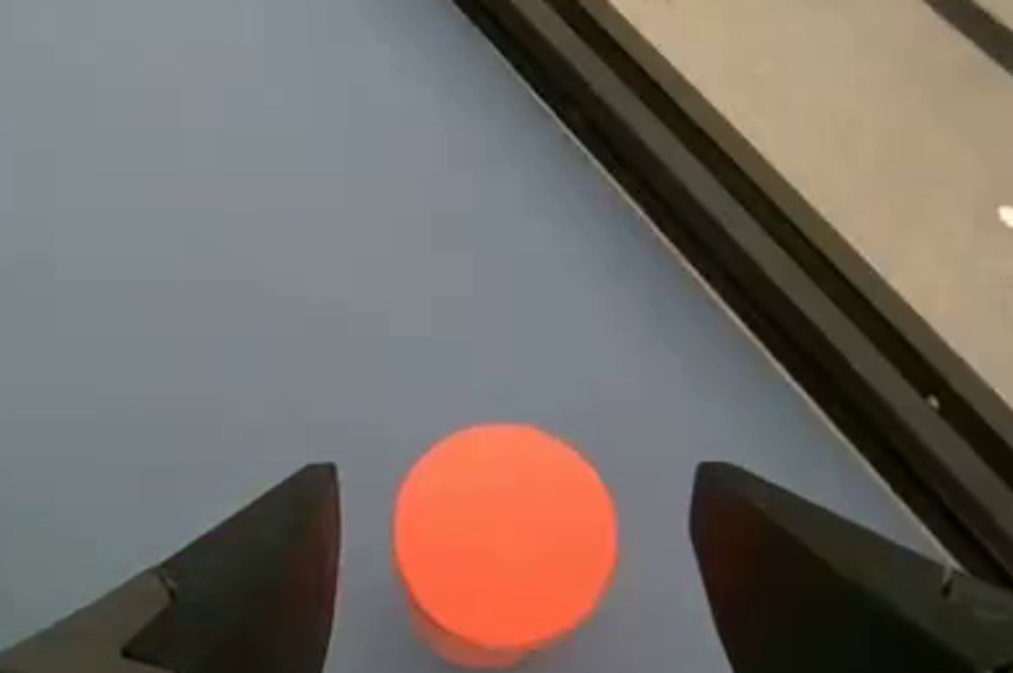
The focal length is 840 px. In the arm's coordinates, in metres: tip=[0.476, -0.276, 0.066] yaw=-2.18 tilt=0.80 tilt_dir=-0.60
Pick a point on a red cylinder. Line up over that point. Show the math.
Red cylinder: pixel (502, 538)
Spot straight below the gripper: (516, 492)
Offset right in the image ≈ -0.001 m
Offset up in the image ≈ -0.007 m
Image right, in the arm's axes = (cos(yaw), sin(yaw)) = (cos(-2.18), sin(-2.18)) = (-0.572, -0.820)
Image up, in the arm's axes = (-sin(yaw), cos(yaw)) = (0.820, -0.572)
Move = offset right × image right + offset up × image up = -0.001 × (-0.572, -0.820) + (-0.007) × (0.820, -0.572) = (-0.005, 0.005) m
New position = tip + move = (0.476, -0.276) + (-0.005, 0.005) = (0.471, -0.271) m
Length of the move = √((-0.005)² + 0.005²) = 0.007 m
Lined up already (within 0.02 m)? 0.007 < 0.02, so yes
